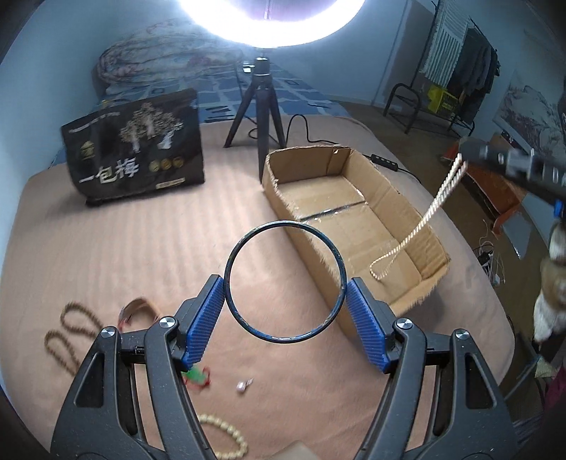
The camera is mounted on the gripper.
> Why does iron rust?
Iron rusts because it reacts with oxygen and water to form iron oxides.
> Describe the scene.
A black gripper with blue fingertips holds a dark bangle above a table scattered with jewellery and small trinkets. An open cardboard box, a black bag and a lit ring light on a tripod stand further back. Behind the table are a bed and a rack with clothes hanging on it.
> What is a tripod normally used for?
A tripod is used to hold something such as a light or camera steady.
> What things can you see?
I can see a bangle held by a gripper, an open cardboard box, a black bag, a ring light on a tripod, a beaded bracelet, a brown cord and some small trinkets.
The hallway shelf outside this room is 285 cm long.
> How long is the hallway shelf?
The hallway shelf is 285 cm long.
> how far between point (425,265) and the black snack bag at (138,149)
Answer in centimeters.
Roughly 45 cm
